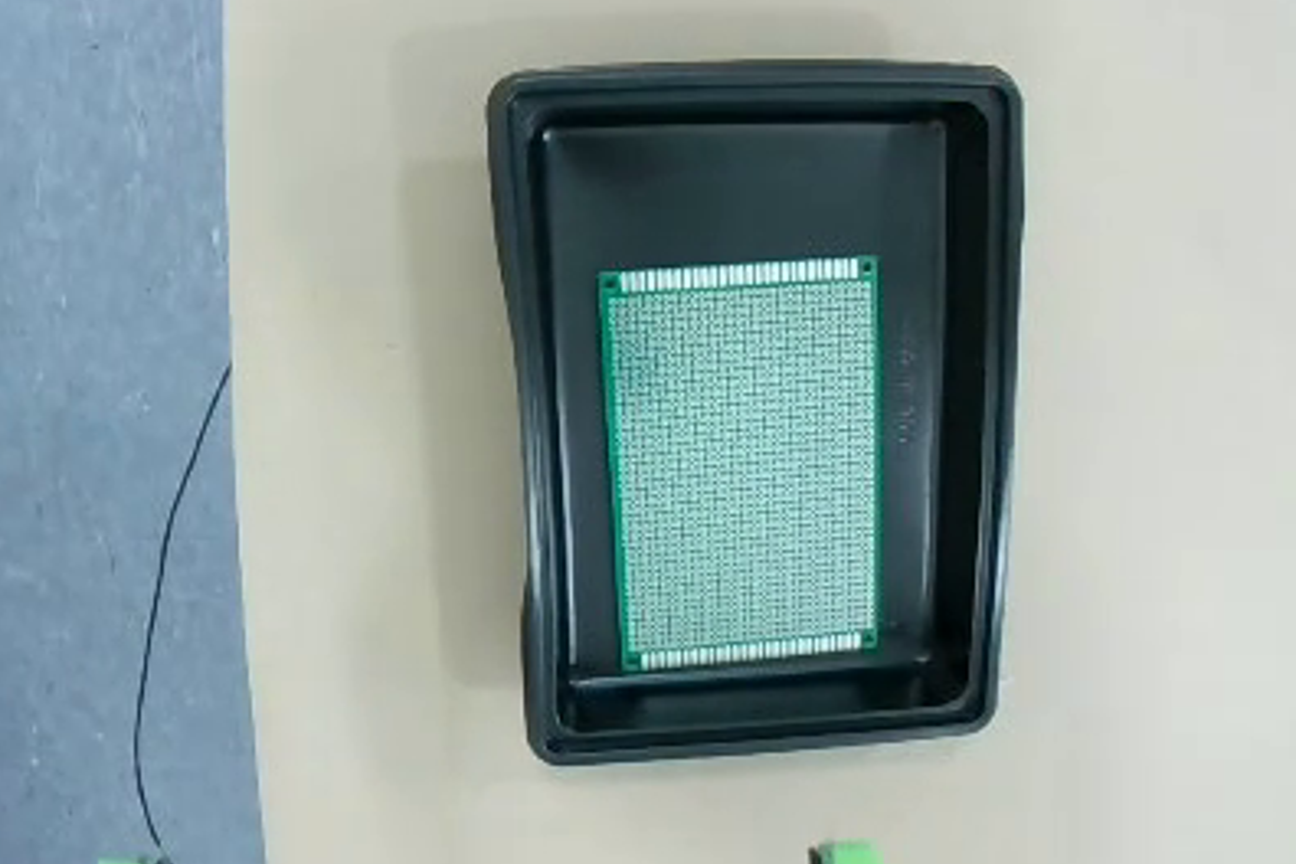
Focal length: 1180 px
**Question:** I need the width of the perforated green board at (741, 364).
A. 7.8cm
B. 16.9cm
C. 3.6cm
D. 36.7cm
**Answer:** A.

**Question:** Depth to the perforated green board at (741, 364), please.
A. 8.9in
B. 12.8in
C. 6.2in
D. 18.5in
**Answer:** B.

